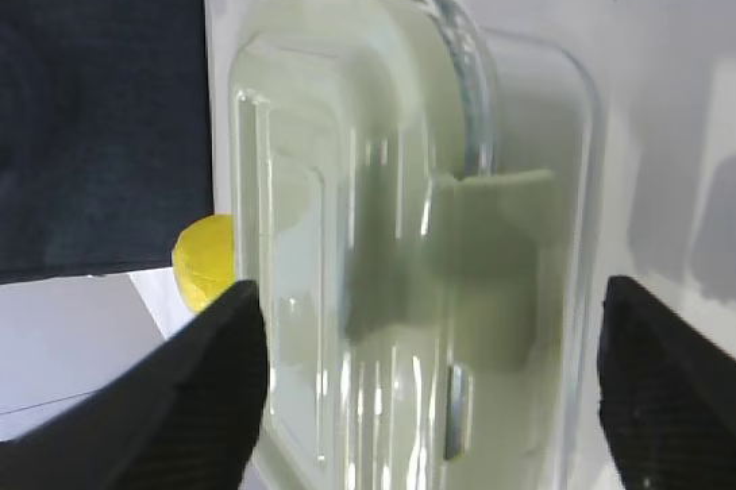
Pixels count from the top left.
how much to move the arm left or right and up or down so it lines up with the pale-lidded lunch box near column 415, row 147
Give it in cm. left: 0.2, up: 3.6
